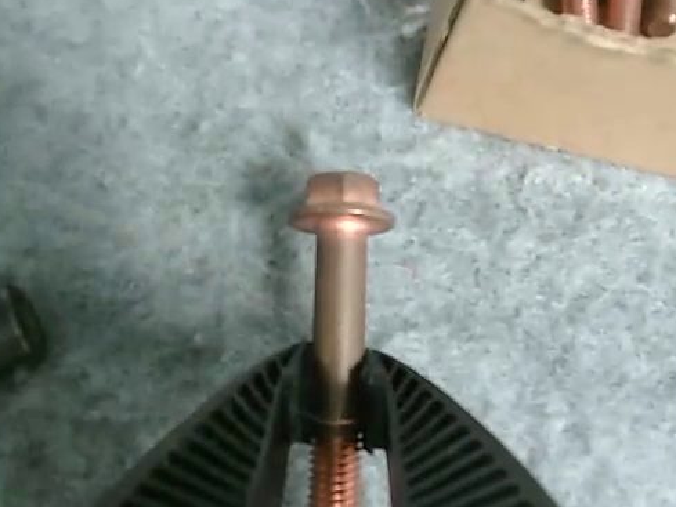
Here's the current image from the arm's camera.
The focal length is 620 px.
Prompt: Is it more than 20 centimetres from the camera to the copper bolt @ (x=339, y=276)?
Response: no

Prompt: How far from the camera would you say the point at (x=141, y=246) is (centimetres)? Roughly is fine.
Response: 14 centimetres

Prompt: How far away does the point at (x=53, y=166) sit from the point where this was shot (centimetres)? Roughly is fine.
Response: 14 centimetres

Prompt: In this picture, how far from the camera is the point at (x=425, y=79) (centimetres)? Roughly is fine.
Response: 15 centimetres

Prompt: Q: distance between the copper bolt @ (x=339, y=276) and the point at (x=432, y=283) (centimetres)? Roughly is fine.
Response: 4 centimetres

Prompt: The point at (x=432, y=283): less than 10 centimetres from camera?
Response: no

